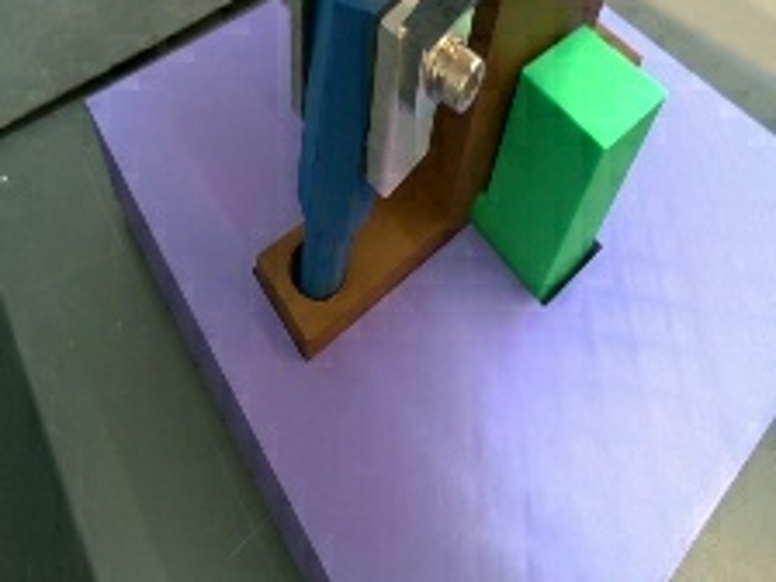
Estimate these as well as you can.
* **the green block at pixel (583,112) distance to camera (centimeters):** 15.2
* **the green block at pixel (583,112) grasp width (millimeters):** 37
